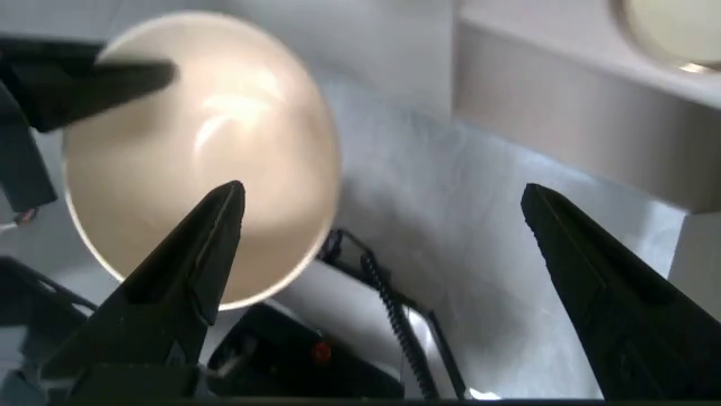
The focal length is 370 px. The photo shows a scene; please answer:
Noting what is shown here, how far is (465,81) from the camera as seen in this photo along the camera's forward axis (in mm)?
634

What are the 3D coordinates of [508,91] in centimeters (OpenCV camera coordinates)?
(25.2, -18.6, 61.8)

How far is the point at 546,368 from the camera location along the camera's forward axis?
26.93 inches

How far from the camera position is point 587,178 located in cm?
68.7

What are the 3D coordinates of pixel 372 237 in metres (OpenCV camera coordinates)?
(0.029, 0.075, 0.783)

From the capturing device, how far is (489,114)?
0.626 m

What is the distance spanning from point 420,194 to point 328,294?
0.998 feet

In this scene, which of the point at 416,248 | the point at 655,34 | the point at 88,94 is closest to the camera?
the point at 88,94

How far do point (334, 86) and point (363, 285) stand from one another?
1.572ft

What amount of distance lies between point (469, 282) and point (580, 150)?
312 millimetres

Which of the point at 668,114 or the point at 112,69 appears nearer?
the point at 112,69

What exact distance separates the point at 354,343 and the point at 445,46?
425mm

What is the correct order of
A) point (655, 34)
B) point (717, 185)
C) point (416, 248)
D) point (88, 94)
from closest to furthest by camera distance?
point (88, 94)
point (655, 34)
point (717, 185)
point (416, 248)

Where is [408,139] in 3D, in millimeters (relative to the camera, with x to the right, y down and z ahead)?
(104, -132, 774)

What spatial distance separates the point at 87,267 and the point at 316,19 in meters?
0.586

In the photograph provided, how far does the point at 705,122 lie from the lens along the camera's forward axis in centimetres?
54.1

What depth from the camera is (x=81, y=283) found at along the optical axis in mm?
664

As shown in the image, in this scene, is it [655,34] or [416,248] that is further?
[416,248]

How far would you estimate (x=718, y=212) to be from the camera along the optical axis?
19.04 inches

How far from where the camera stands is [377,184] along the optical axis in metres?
0.786

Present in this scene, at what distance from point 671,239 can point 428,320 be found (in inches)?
19.15

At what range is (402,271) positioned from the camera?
30.04 inches

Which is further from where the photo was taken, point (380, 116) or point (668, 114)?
point (380, 116)
